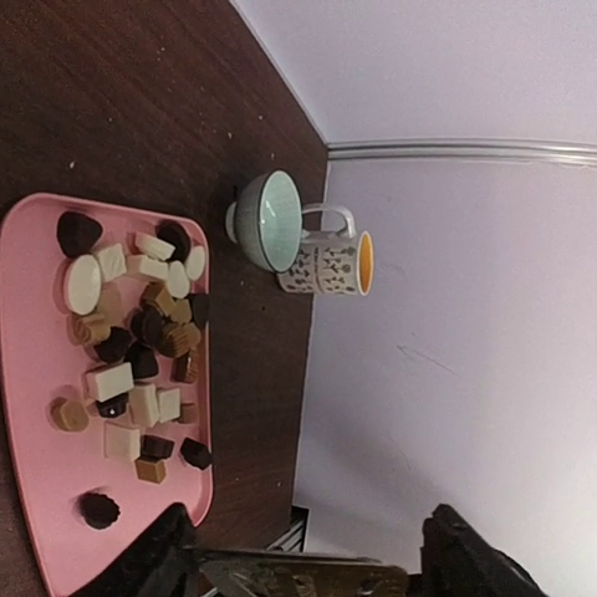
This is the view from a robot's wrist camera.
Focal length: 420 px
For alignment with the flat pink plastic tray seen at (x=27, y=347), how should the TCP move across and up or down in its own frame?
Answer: left 179 millimetres; down 27 millimetres
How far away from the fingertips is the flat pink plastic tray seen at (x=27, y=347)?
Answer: 222 millimetres
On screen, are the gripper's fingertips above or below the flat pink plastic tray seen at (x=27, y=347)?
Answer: below
